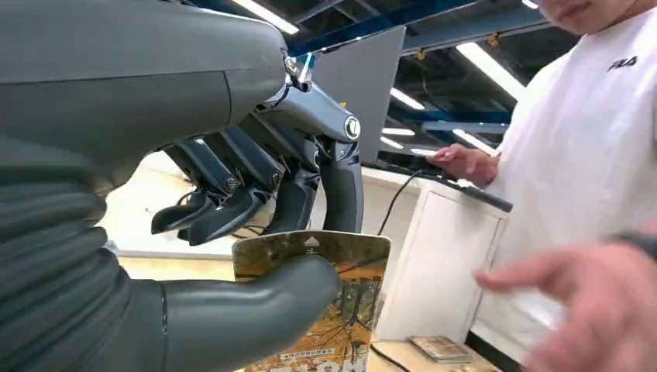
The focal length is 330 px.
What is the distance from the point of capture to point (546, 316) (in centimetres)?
50.6

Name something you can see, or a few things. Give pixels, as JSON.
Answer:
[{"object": "card", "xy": [345, 306]}]

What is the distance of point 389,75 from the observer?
0.589m

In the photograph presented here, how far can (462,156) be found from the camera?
0.624 meters

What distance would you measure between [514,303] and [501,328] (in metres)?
0.048

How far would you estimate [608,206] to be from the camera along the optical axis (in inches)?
18.75

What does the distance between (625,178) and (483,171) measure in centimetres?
21.8

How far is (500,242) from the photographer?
59.9 centimetres

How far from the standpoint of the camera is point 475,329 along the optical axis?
59.1 centimetres

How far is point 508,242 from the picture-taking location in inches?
23.20

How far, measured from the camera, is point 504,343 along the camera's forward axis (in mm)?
545

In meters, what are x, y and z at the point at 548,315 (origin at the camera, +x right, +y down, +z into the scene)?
(0.329, 0.197, 0.505)

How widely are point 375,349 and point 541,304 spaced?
0.935ft

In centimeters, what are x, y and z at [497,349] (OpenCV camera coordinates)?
(27.4, 27.1, 55.2)
